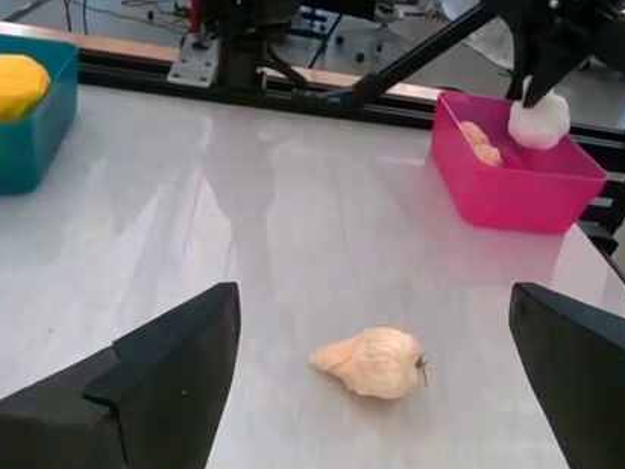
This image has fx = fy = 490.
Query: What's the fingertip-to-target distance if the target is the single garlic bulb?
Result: about 178 mm
